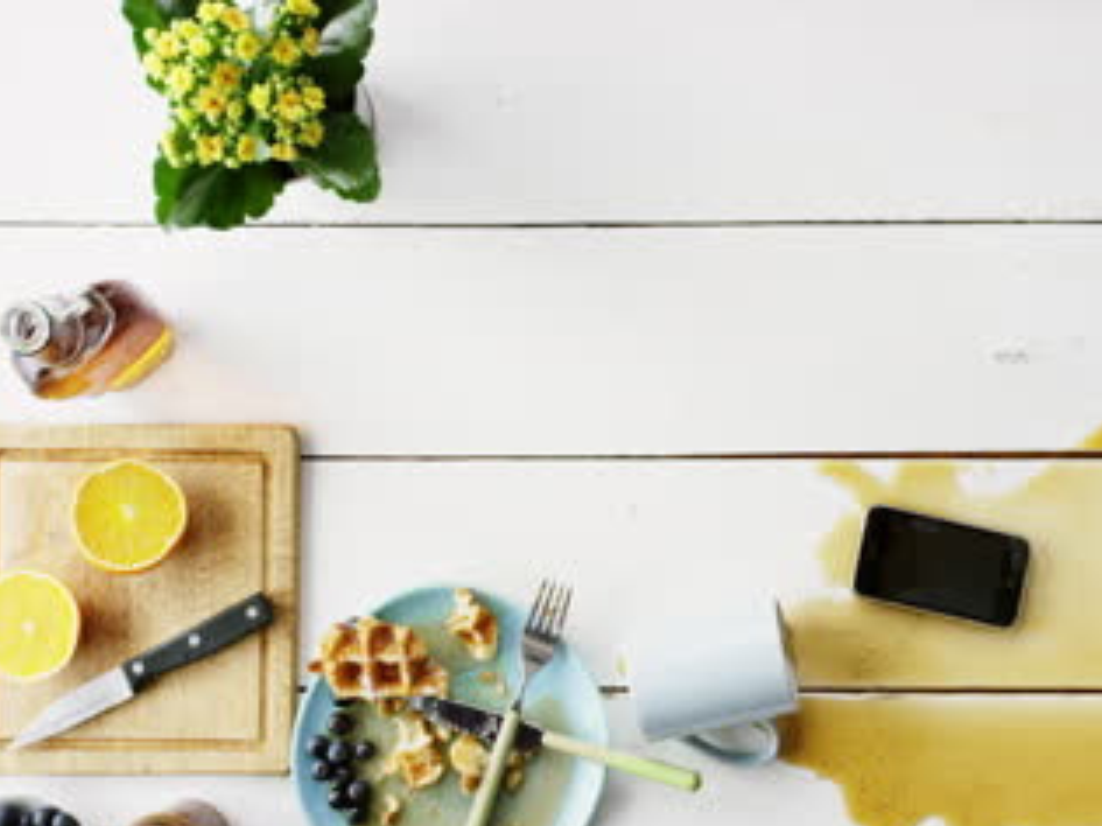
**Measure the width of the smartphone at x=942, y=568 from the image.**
0.2 ft.

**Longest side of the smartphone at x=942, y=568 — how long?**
0.4 ft.

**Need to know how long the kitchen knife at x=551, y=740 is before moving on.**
0.6 ft.

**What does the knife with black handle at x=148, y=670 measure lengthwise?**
0.6 ft.

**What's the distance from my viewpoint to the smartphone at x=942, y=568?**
4.6 ft.

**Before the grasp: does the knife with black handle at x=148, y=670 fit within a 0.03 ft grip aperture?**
No.

